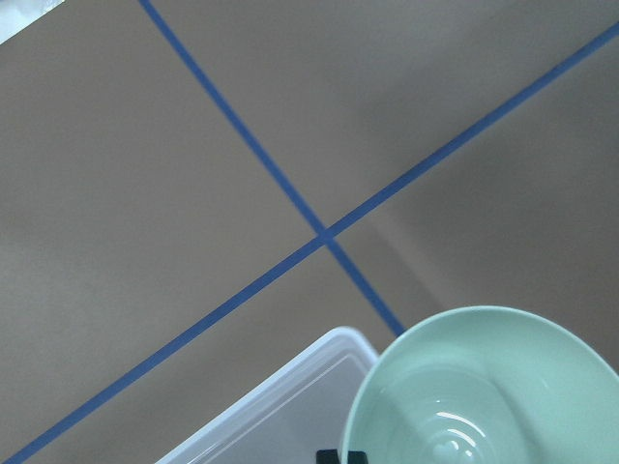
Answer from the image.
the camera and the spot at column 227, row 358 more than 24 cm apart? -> Yes
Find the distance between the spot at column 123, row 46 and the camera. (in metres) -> 0.477 m
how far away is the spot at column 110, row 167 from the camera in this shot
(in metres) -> 0.443 m
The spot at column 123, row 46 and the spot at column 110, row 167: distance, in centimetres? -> 13.8 cm
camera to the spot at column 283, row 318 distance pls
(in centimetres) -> 38.4 cm
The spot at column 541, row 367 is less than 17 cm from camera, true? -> No
